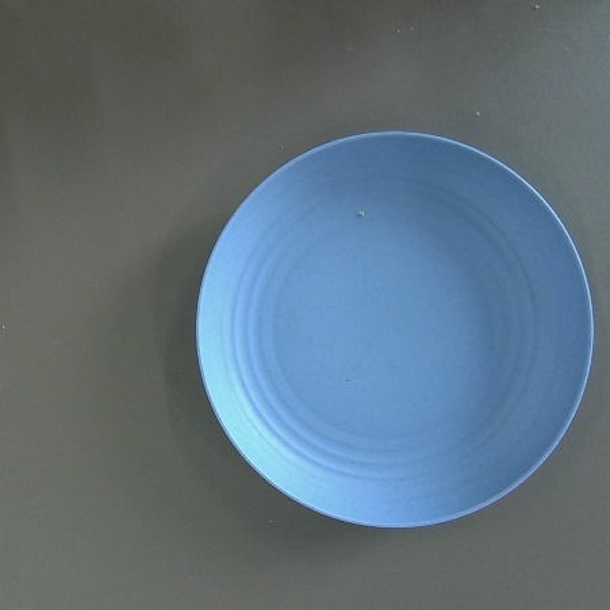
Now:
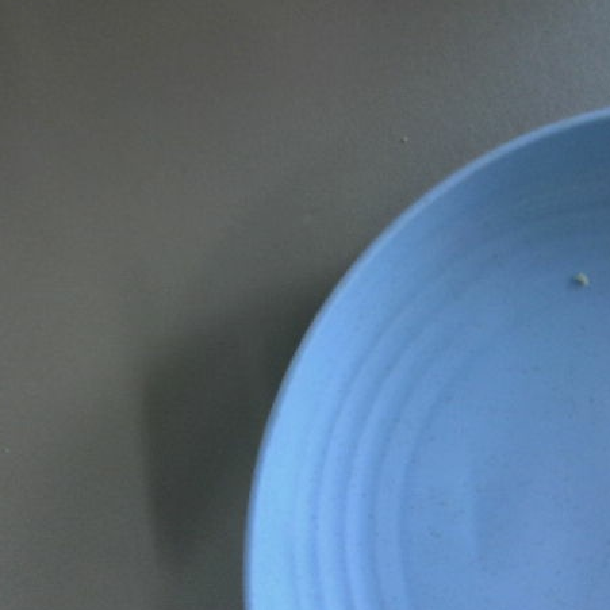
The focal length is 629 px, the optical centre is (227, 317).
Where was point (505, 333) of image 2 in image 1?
[324, 238]
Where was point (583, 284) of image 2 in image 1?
[362, 216]
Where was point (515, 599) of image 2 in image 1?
[326, 359]
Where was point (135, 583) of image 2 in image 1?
[154, 348]
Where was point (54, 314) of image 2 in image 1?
[119, 226]
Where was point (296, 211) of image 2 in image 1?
[230, 180]
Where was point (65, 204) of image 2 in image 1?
[124, 176]
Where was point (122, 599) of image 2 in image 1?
[147, 355]
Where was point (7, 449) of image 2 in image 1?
[97, 286]
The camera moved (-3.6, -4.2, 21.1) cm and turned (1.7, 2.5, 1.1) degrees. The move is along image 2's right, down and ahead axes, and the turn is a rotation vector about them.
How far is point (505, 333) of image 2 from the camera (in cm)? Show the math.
Same point in image 1: (324, 238)
Lens distortion: small
Without the rotation = (324, 238) rotated by (-1.7, -2.5, -1.1) degrees = (294, 256)
Parallax in x = 294 − 505 = -211 px
Pixels from centre = 294 − 227 = 67 px
Depth = (focal length × move right − pixels from centre × move ahead) / parallax = (629 × (-3.6) − 67 × 21.1) / (-211) = (-2264.4 − 1413.7) / (-211) = -3678.1 / (-211) = 17.4 cm
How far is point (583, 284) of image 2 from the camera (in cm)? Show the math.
Same point in image 1: (362, 216)
Lens distortion: small
Without the rotation = (362, 216) rotated by (-1.7, -2.5, -1.1) degrees = (331, 234)
Parallax in x = 331 − 583 = -252 px
Pixels from centre = 331 − 227 = 104 px
Depth = (focal length × move right − pixels from centre × move ahead) / parallax = (629 × (-3.6) − 104 × 21.1) / (-252) = (-2264.4 − 2194.4) / (-252) = -4458.8 / (-252) = 17.7 cm
